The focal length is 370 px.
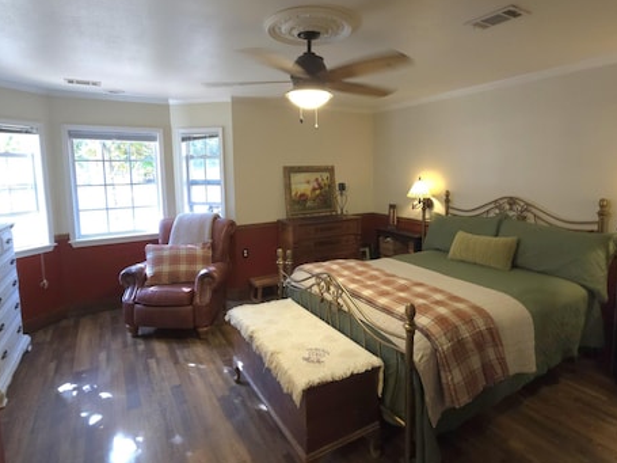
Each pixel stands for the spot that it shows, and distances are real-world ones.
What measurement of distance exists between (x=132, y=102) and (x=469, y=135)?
158 inches

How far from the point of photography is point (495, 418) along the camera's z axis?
254cm

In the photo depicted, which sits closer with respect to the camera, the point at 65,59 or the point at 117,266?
the point at 65,59

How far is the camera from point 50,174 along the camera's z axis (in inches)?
163

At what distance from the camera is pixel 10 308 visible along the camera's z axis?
3287mm

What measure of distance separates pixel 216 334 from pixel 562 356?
306cm

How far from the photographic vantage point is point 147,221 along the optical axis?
4.84 m

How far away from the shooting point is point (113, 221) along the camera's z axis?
4646 millimetres

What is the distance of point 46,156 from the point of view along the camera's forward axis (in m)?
4.08

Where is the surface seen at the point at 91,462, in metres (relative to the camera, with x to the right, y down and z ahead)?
(-1.26, 1.33, 2.28)

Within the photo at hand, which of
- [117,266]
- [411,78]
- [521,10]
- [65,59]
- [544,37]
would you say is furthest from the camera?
[117,266]

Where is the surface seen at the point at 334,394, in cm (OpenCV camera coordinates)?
(14, 86, 202)

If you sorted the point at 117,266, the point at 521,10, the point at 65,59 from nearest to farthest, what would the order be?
the point at 521,10 < the point at 65,59 < the point at 117,266

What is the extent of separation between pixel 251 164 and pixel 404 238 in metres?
2.16

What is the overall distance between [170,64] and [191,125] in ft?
5.53

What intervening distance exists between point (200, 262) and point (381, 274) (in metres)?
2.06

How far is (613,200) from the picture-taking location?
3.02 m

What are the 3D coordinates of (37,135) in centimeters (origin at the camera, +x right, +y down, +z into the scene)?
(-288, -104, 400)

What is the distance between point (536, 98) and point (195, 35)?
10.2ft

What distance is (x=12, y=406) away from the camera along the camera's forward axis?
280 centimetres

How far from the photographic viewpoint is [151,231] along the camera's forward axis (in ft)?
15.8

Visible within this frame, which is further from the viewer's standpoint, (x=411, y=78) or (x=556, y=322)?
(x=411, y=78)

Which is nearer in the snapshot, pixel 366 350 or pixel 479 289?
pixel 366 350
